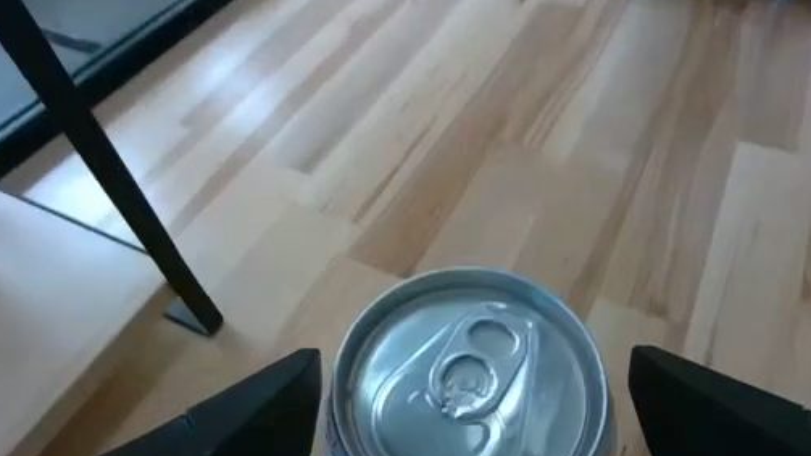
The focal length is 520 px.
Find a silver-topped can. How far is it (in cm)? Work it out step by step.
Location: (469, 421)
Opposite edges: (326, 416), (613, 416)
Span in pixels = 613 − 326 = 287 px
Actual span ≈ 5.7 cm
Depth = focal length × actual span / span in pixels = 520 × 5.7 / 287 = 10.3 cm
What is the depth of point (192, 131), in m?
0.348
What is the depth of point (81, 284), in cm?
22.1
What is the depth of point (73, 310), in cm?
21.3
